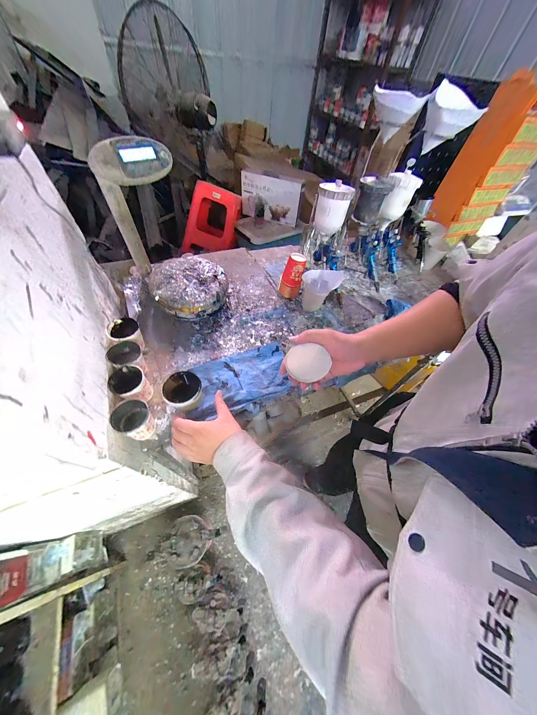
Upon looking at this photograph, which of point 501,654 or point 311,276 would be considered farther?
point 311,276

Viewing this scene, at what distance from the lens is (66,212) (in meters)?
0.463

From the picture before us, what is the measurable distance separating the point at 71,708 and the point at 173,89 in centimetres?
237.3

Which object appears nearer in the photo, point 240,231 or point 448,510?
point 448,510

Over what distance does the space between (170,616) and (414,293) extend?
155.6cm

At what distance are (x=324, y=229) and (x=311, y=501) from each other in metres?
0.732

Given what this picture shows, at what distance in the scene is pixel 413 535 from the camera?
0.203 m

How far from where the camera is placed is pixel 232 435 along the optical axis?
1.354 feet

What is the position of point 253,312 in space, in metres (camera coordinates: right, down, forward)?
(-0.048, -0.145, 0.720)

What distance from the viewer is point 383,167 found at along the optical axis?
89.3 cm

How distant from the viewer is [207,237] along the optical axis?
166.8 centimetres

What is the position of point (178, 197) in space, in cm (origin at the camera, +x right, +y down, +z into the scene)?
(-61.1, -109.1, 153.8)

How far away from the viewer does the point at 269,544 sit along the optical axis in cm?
29.5

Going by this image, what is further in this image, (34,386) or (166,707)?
(166,707)

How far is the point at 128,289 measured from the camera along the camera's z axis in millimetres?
704

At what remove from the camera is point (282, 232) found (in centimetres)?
171.9

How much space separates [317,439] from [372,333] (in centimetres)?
110.9

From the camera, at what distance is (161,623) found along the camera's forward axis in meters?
0.861

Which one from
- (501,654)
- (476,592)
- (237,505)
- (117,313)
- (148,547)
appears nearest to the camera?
(501,654)

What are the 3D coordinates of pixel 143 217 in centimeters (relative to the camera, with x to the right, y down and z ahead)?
(-70.4, -79.2, 127.5)

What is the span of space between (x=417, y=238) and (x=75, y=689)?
5.631 feet

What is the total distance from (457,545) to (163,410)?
0.519 metres

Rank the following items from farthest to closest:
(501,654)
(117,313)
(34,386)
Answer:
(117,313), (34,386), (501,654)
